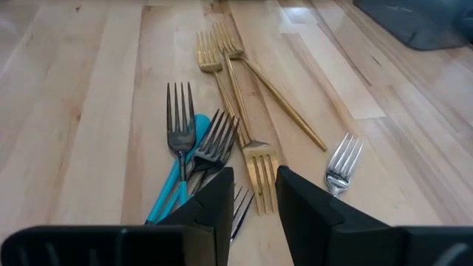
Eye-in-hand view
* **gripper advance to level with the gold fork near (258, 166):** 7.7 cm
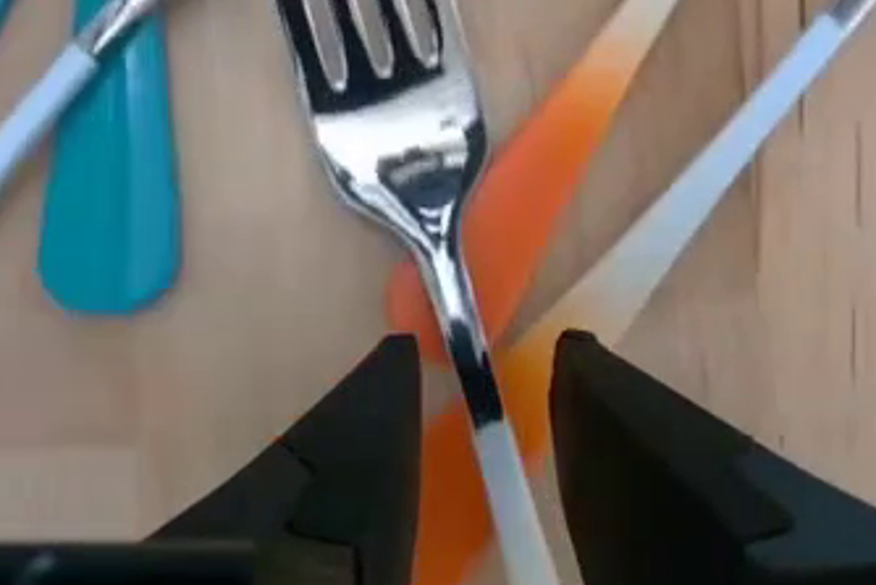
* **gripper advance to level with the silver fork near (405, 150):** 2.3 cm
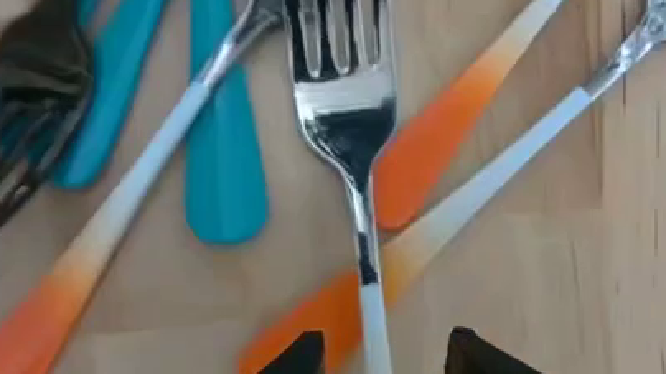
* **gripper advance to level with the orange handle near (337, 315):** 2.3 cm
